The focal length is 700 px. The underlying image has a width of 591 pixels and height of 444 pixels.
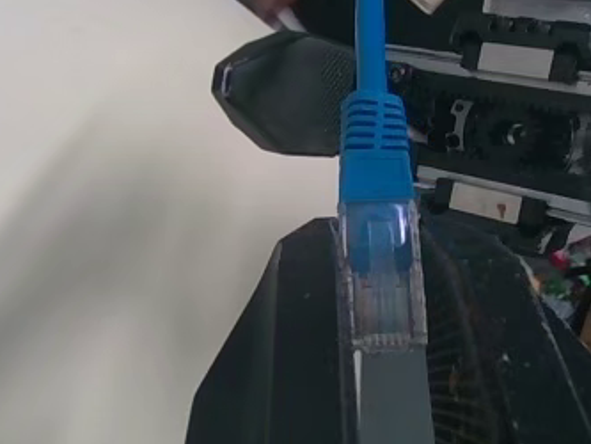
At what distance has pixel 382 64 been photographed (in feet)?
0.407

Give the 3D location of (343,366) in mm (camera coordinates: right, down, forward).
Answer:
(5, 14, 69)

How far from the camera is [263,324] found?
0.242 feet

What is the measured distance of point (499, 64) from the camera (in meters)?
0.173

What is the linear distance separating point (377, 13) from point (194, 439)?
0.088 m

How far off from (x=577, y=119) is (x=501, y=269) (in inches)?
3.84

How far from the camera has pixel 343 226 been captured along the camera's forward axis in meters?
0.096

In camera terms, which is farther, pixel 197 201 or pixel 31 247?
pixel 197 201

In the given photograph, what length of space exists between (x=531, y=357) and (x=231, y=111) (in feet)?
0.321

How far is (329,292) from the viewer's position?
0.258 ft

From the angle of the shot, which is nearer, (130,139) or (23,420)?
(23,420)

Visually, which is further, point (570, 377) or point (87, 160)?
point (87, 160)

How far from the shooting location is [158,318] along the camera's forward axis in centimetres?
25.9

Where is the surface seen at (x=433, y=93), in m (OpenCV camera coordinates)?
(0.036, -0.034, 0.179)

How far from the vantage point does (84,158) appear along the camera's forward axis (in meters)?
0.295

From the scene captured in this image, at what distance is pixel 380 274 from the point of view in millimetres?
89

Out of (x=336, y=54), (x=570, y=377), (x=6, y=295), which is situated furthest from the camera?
(x=6, y=295)

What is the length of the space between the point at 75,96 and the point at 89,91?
0.46 inches

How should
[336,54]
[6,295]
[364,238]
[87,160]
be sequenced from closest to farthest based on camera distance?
[364,238], [336,54], [6,295], [87,160]

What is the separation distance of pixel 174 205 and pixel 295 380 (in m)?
0.256

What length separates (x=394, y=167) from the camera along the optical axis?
0.104 meters

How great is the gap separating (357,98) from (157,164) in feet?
0.750

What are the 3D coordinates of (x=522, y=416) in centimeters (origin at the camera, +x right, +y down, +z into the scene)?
(2.0, 1.7, 6.2)
